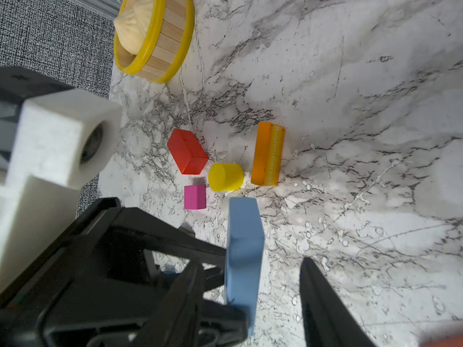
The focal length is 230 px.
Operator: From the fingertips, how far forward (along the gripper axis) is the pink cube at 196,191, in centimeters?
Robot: Approximately 18.1cm.
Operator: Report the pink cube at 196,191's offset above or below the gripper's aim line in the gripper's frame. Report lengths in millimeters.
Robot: 105mm down.
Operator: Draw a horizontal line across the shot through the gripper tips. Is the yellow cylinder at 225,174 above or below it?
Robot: Above.
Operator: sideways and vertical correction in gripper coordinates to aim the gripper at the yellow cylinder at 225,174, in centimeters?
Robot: 2.6cm to the left and 5.5cm down.
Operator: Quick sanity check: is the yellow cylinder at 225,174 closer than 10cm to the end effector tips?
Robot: nope
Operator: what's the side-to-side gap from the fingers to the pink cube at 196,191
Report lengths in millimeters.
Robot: 71mm to the left.
